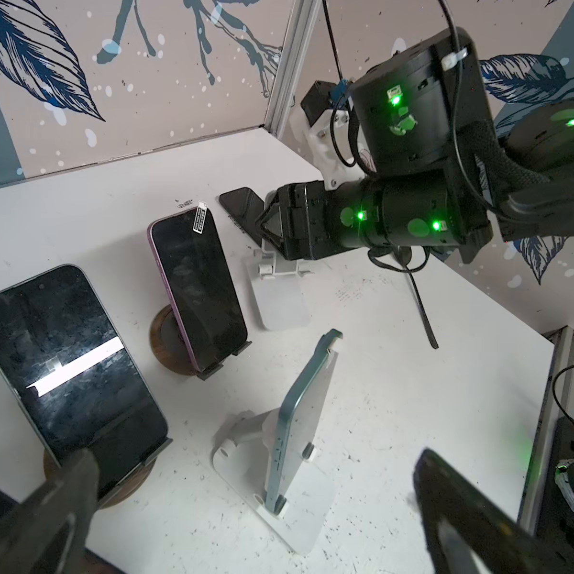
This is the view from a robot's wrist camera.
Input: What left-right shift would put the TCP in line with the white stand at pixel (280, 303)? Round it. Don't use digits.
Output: Right by four centimetres.
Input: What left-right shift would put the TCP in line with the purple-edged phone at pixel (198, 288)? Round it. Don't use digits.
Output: Left by five centimetres.
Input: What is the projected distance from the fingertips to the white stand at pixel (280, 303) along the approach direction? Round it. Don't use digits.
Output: Thirty-two centimetres.
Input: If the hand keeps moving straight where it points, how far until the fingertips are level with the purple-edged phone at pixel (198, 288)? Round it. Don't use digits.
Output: Twenty-two centimetres.
